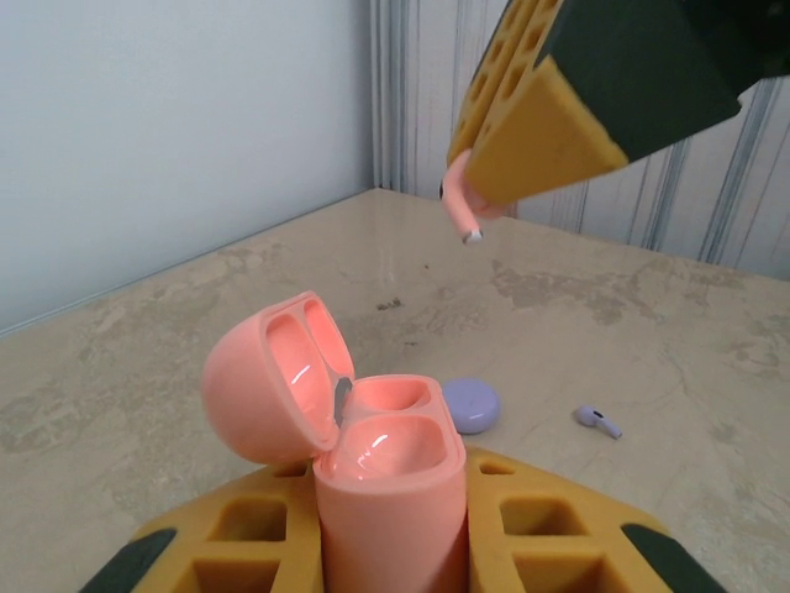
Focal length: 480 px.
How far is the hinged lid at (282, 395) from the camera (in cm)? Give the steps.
True size ≈ 2.0 cm
Edges: (250, 317), (308, 458)
Size in the image = √((308 − 250)² + (458 − 317)²) = 152 px
Distance = focal length × true size / size in the image = 480 × 2.0 / 152 = 6.3 cm
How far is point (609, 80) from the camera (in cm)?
11.7
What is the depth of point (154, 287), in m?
0.557
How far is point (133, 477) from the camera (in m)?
0.323
